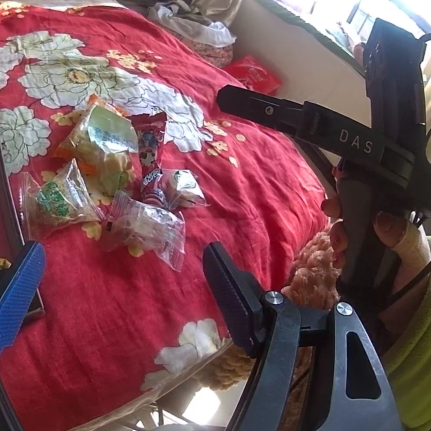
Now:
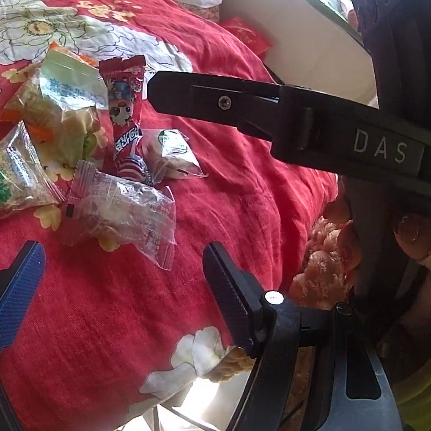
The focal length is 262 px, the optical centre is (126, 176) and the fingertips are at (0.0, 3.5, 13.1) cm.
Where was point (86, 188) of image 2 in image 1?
[122, 210]
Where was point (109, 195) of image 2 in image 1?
[139, 216]
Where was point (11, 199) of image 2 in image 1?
[68, 214]
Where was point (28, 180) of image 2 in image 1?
[80, 202]
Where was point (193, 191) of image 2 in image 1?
[199, 217]
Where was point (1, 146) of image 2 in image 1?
[60, 176]
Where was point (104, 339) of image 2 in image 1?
[130, 318]
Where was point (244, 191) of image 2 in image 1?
[238, 218]
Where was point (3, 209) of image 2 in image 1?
[62, 222]
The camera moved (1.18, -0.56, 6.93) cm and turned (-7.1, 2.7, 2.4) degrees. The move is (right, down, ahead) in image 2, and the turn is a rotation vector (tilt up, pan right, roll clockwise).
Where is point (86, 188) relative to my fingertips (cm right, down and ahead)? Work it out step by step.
Same point in image 1: (122, 210)
Lens distortion: small
With the camera's turn undone = (122, 210) rotated by (7.1, -2.7, -2.4) degrees = (110, 178)
Disparity in x = 110 - 86 = 24 px
Pixels from centre = 110 - 126 = -16 px
Depth = (focal length * move right - pixels from centre * move ahead) / disparity = (262 * 1.18 - (-16) * 6.93) / 24 = (309.16 - (-110.88)) / 24 = 420.04 / 24 = 17.5 cm
Right of the camera = (x - centre x) * depth / focal length = (86 - 126) * 17.5 / 262 = -2.7 cm
Down from the camera = (y - centre y) * depth / focal length = (188 - 176) * 17.5 / 262 = 0.8 cm
From the fingertips = (right, down, depth) - fingertips = (-2.7, 0.8, 17.5) - (0.0, 3.5, 13.1) = (-2.7, -2.7, 4.4) cm
Between the fingers? no
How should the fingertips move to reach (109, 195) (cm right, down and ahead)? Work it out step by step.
Same point in image 1: (139, 216)
Lens distortion: small
With the camera's turn undone = (139, 216) rotated by (7.1, -2.7, -2.4) degrees = (128, 183)
Disparity in x = 128 - 109 = 19 px
Pixels from centre = 128 - 126 = 2 px
Depth = (focal length * move right - pixels from centre * move ahead) / disparity = (262 * 1.18 - 2 * 6.93) / 19 = (309.16 - 13.86) / 19 = 295.3 / 19 = 15.5 cm
Right of the camera = (x - centre x) * depth / focal length = (109 - 126) * 15.5 / 262 = -1.0 cm
Down from the camera = (y - centre y) * depth / focal length = (195 - 176) * 15.5 / 262 = 1.1 cm
From the fingertips = (right, down, depth) - fingertips = (-1.0, 1.1, 15.5) - (0.0, 3.5, 13.1) = (-1.0, -2.4, 2.4) cm
Between the fingers? no
